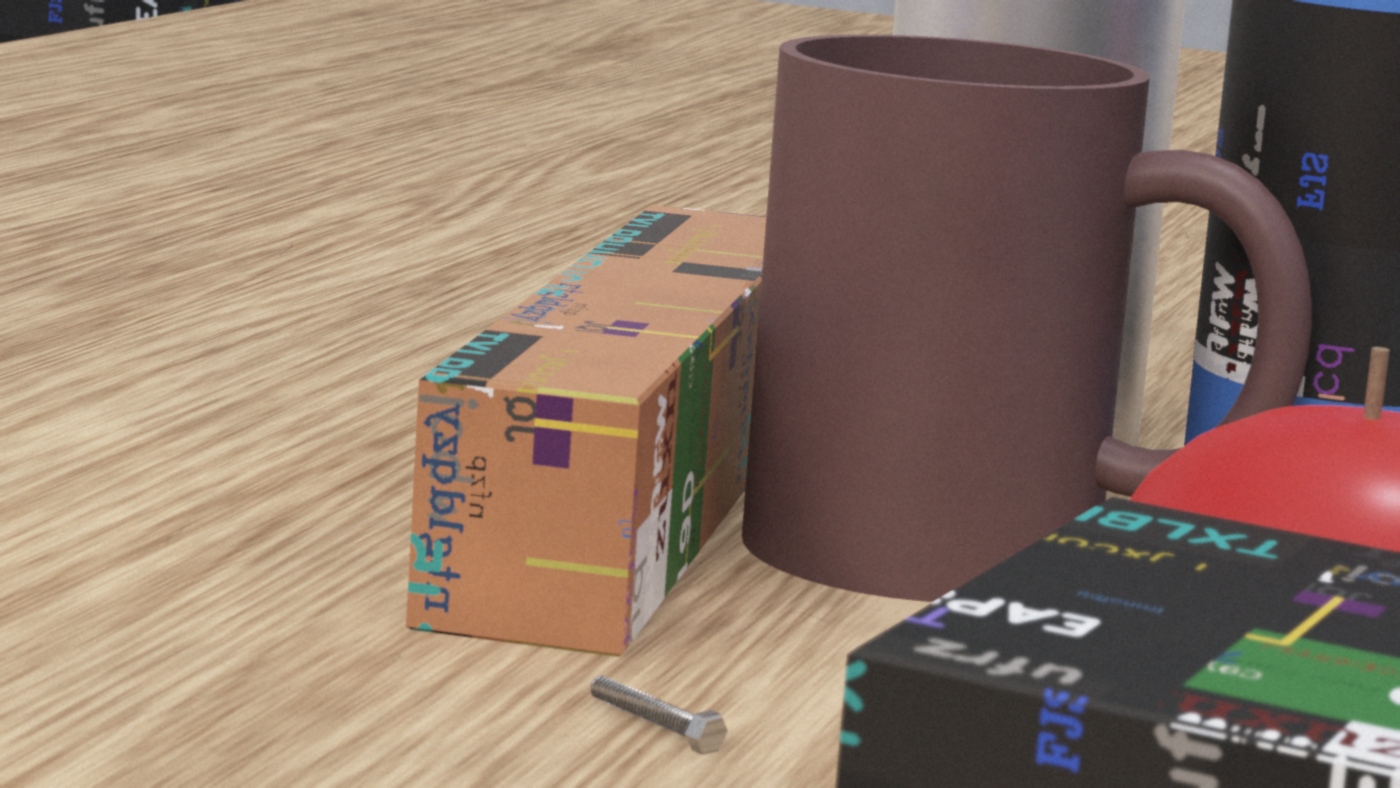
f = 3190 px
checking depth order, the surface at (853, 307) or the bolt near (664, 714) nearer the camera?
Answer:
the bolt near (664, 714)
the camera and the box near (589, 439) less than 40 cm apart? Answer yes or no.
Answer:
no
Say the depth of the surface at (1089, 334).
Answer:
about 60.3 cm
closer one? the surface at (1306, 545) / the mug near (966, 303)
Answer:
the surface at (1306, 545)
